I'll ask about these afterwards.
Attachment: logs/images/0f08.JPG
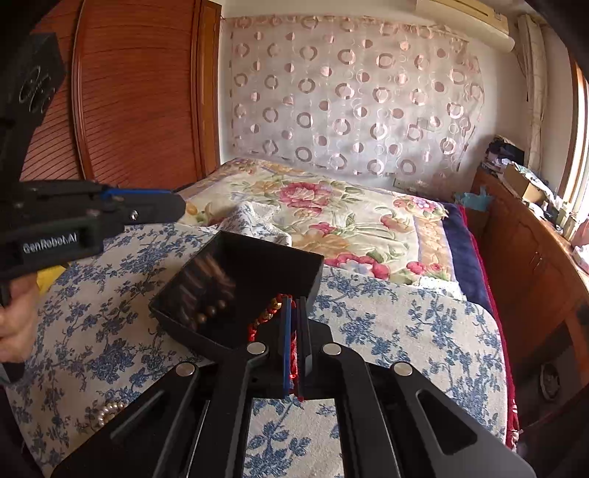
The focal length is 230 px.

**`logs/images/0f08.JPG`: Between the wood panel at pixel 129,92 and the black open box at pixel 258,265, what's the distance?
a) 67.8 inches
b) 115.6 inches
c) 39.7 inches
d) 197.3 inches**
c) 39.7 inches

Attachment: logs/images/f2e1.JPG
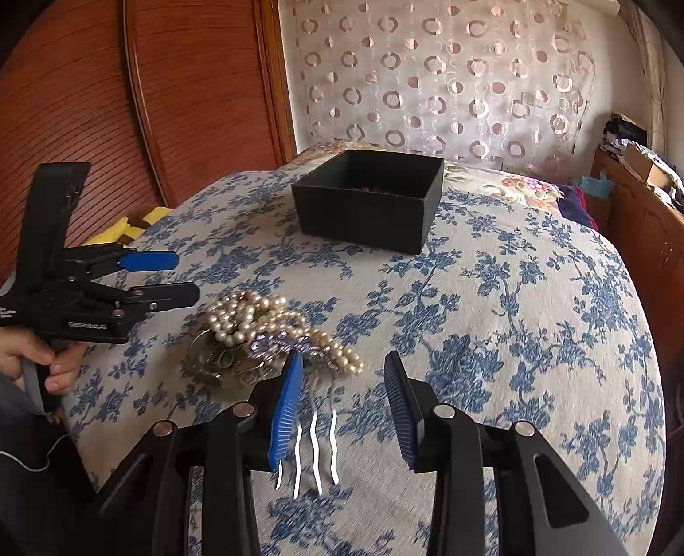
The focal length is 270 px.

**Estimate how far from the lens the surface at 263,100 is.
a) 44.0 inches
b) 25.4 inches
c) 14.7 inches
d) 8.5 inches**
a) 44.0 inches

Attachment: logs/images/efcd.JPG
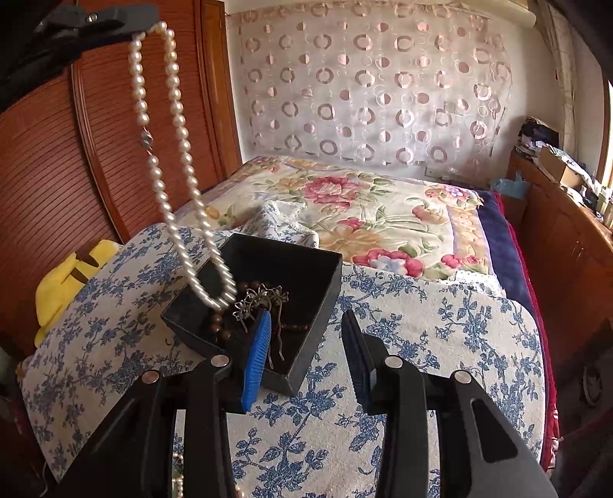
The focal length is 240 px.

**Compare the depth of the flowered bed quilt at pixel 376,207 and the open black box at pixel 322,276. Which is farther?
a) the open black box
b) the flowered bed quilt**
b) the flowered bed quilt

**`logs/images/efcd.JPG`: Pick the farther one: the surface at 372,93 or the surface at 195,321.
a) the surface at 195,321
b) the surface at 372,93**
b) the surface at 372,93

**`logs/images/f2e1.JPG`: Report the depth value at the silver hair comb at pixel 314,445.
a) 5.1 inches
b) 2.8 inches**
a) 5.1 inches

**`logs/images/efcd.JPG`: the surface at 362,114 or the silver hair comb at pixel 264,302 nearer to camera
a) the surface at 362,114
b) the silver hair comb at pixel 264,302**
b) the silver hair comb at pixel 264,302

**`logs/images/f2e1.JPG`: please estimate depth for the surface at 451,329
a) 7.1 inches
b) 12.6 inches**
a) 7.1 inches

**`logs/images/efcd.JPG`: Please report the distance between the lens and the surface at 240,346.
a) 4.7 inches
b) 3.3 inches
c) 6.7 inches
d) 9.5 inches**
b) 3.3 inches

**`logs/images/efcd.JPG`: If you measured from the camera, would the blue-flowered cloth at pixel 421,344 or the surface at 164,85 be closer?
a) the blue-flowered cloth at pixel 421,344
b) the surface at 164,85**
a) the blue-flowered cloth at pixel 421,344

